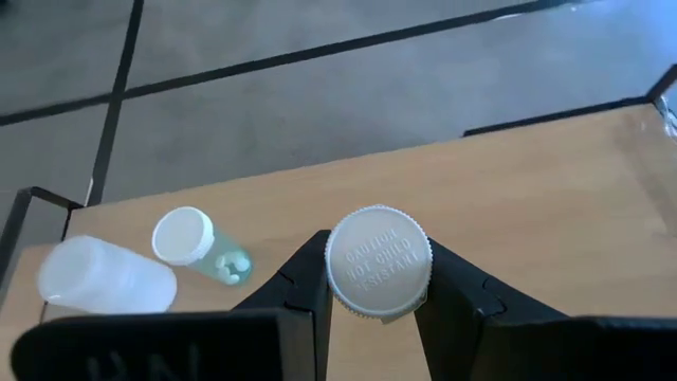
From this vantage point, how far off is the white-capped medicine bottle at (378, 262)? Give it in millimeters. 84 mm or so.
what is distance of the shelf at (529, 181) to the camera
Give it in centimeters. Close to 20.7 cm.
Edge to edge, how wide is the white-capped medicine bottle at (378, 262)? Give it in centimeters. It measures about 2.6 cm.
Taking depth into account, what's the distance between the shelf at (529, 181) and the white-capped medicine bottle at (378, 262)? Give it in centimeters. That's roughly 16.4 cm.
